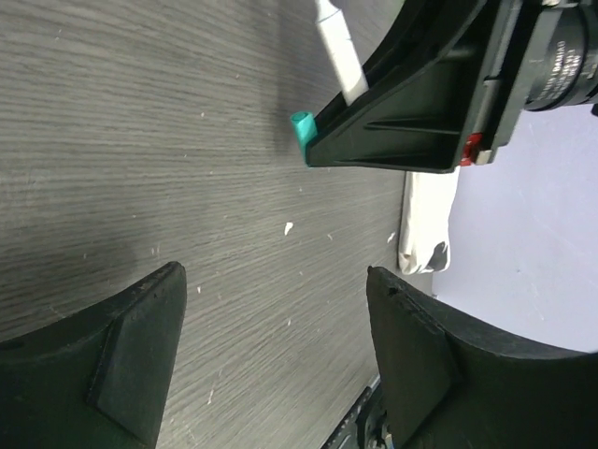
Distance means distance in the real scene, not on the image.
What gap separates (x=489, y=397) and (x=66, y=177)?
0.415ft

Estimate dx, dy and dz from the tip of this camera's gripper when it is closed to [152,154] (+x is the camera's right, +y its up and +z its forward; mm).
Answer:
(-48, 46, 4)

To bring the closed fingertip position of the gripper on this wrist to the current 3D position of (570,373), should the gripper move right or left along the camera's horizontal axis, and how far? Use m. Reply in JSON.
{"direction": "right", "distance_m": 0.039}

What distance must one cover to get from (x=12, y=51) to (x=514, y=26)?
0.196 metres

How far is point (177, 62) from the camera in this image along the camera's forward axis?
0.160 meters

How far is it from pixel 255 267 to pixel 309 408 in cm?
14.4

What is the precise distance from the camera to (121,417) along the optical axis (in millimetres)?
88

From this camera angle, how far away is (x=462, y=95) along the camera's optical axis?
0.203 meters

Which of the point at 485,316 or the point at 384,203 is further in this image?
the point at 485,316

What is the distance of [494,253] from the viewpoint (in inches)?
27.65

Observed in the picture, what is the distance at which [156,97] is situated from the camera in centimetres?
15.2

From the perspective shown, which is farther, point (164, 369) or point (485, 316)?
point (485, 316)

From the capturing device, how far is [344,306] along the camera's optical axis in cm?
34.8

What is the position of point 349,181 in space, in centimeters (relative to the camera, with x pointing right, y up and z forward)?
(4.1, 3.6, 33.5)

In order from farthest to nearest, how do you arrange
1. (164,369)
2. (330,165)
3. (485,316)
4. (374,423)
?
(485,316) > (374,423) > (330,165) > (164,369)

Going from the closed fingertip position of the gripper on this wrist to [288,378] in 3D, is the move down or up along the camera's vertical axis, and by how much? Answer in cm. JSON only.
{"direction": "down", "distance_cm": 8.4}

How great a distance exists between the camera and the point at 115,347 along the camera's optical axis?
8.5cm

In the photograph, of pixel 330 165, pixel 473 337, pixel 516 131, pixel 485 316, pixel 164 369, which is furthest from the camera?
pixel 485 316

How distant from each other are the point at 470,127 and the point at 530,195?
54.0 centimetres

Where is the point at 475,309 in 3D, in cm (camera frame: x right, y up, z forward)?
(31.3, -15.1, 73.0)

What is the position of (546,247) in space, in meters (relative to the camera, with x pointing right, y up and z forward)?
(0.399, -0.037, 0.665)

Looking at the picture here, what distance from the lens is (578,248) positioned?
644 millimetres

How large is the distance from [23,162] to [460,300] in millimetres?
745

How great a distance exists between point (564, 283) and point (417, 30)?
61.2 centimetres

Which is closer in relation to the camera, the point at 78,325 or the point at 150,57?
the point at 78,325

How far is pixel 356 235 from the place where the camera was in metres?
0.361

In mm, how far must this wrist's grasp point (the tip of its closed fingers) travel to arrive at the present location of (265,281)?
86
